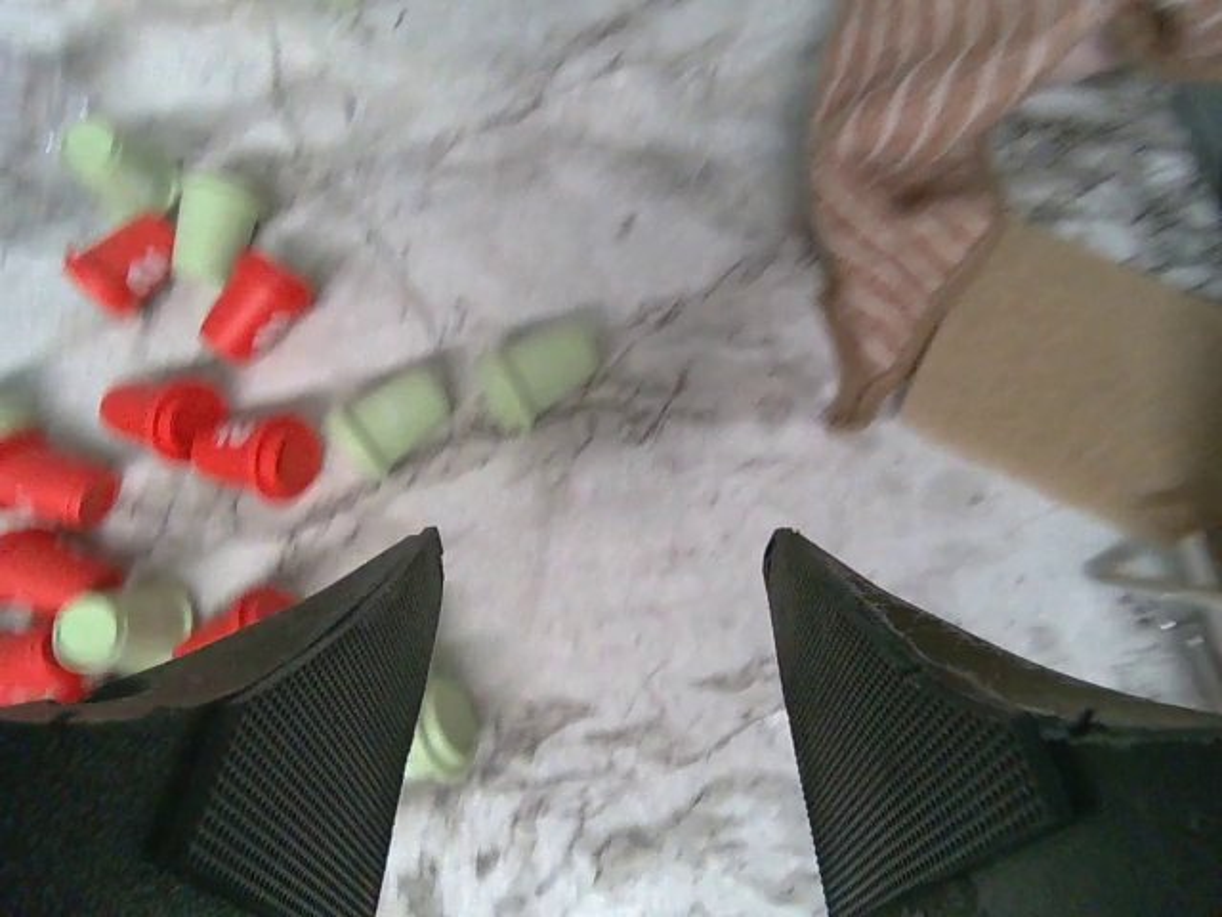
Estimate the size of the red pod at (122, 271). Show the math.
Actual size ≈ 4.0 cm
Edges: (84, 291), (172, 247)
Size in the image = √((172 − 84)² + (291 − 247)²) = 98 px
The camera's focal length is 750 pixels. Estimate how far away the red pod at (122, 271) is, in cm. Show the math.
Depth = focal length × actual size ÷ size in the image = 750 × 4.0 ÷ 98 = 30.6 cm
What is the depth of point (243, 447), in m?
0.287
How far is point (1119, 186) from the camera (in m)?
0.315
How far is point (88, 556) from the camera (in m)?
0.317
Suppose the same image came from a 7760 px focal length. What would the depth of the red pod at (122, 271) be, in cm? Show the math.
Depth = focal length × actual size ÷ size in the image = 7760 × 4.0 ÷ 98 = 316.7 cm
